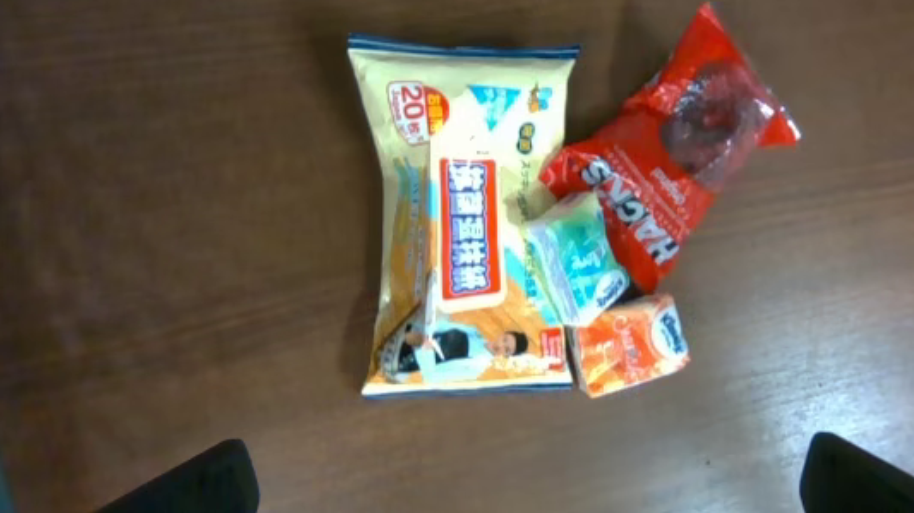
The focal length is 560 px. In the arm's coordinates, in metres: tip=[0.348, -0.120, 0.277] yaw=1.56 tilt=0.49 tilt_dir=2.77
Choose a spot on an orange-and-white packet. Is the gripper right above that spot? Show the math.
Orange-and-white packet: pixel (628, 349)
Where the gripper would land: (453, 326)
Gap right in the picture ≈ 0.116 m
Gap up in the picture ≈ -0.017 m
Picture right, in the arm's axes = (cos(yaw), sin(yaw)) = (cos(1.56), sin(1.56)) = (0.011, 1.000)
Picture up, in the arm's axes = (-sin(yaw), cos(yaw)) = (-1.000, 0.011)
Move = gap right · picture right + gap up · picture up = 0.116 · (0.011, 1.000) + (-0.017) · (-1.000, 0.011) = (0.018, 0.116) m
Goal = tip + move = (0.348, -0.120) + (0.018, 0.116) = (0.366, -0.004) m
Length of the move = √(0.018² + 0.116²) = 0.117 m
Lined up (within 0.02 m)? 0.117 ≥ 0.02, so no
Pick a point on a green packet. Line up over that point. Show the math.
Green packet: pixel (578, 270)
Where the gripper would land: (453, 326)
Gap right in the picture ≈ 0.075 m
Gap up in the picture ≈ 0.036 m
Picture right, in the arm's axes = (cos(yaw), sin(yaw)) = (cos(1.56), sin(1.56)) = (0.011, 1.000)
Picture up, in the arm's axes = (-sin(yaw), cos(yaw)) = (-1.000, 0.011)
Move = gap right · picture right + gap up · picture up = 0.075 · (0.011, 1.000) + 0.036 · (-1.000, 0.011) = (-0.035, 0.075) m
Goal = tip + move = (0.348, -0.120) + (-0.035, 0.075) = (0.313, -0.045) m
Length of the move = √((-0.035)² + 0.075²) = 0.083 m
Lined up before moving (within 0.02 m)? 0.083 ≥ 0.02, so no
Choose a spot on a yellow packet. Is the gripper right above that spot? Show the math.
Yellow packet: pixel (465, 105)
Where the gripper would land: (453, 326)
Gap right in the picture ≈ 0.004 m
Gap up in the picture ≈ 0.129 m
Picture right, in the arm's axes = (cos(yaw), sin(yaw)) = (cos(1.56), sin(1.56)) = (0.011, 1.000)
Picture up, in the arm's axes = (-sin(yaw), cos(yaw)) = (-1.000, 0.011)
Move = gap right · picture right + gap up · picture up = 0.004 · (0.011, 1.000) + 0.129 · (-1.000, 0.011) = (-0.129, 0.005) m
Goal = tip + move = (0.348, -0.120) + (-0.129, 0.005) = (0.219, -0.115) m
Length of the move = √((-0.129)² + 0.005²) = 0.129 m
Lined up (within 0.02 m)? 0.129 ≥ 0.02, so no
